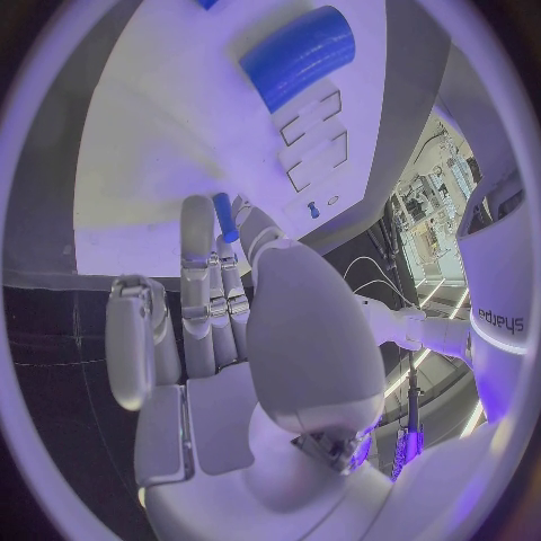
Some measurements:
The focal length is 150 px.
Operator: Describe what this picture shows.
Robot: A grey robotic hand holds a small blue object over a white surface with a larger blue curved object and dark outlines on it.
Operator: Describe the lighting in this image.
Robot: Fairly bright, with a purple-blue tint.
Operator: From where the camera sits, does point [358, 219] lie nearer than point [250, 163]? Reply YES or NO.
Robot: NO.
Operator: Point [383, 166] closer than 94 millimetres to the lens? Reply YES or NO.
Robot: NO.
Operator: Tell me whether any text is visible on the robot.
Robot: Yes, there is text on the white robot part at the right.
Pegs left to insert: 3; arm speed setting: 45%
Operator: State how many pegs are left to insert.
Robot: There are 3 pegs left to insert.
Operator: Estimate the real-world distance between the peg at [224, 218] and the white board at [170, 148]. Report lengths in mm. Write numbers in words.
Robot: Sixty-five millimetres.
